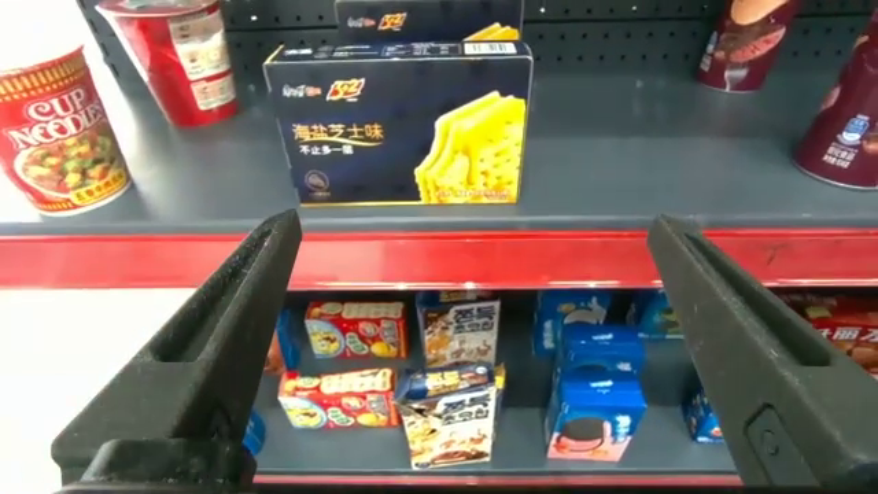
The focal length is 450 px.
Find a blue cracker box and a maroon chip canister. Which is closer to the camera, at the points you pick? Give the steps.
Blue cracker box: at (404, 114), depth ≈ 28.1 cm
Maroon chip canister: at (748, 34), depth ≈ 44.2 cm
Compare the depths: 28.1 < 44.2
Closer to the camera: blue cracker box
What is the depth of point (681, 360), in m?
0.690
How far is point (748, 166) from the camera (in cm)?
36.2
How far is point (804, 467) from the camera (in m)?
0.068
